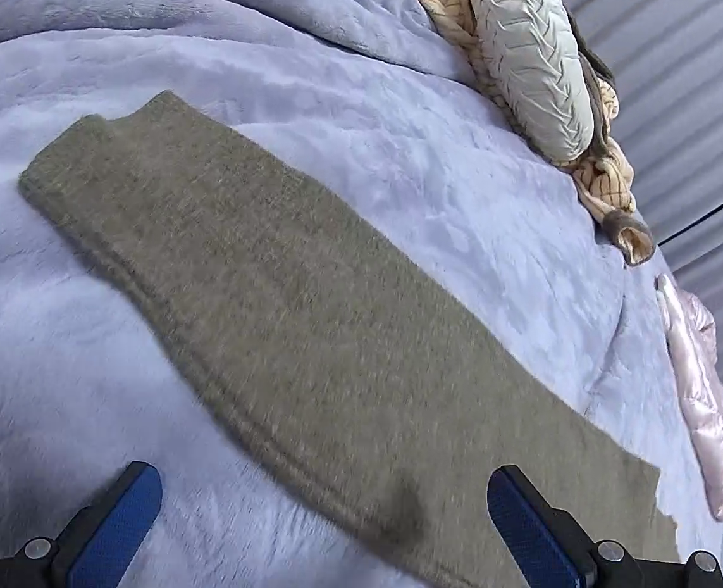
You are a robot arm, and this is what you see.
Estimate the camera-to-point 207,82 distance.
16.0 centimeters

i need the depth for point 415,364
14.9 centimeters

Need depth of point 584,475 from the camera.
18.2 centimeters

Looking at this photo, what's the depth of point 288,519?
9.8 centimeters

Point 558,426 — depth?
18.7 centimeters

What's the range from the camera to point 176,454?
9.0 centimeters

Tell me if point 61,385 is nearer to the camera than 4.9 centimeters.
No

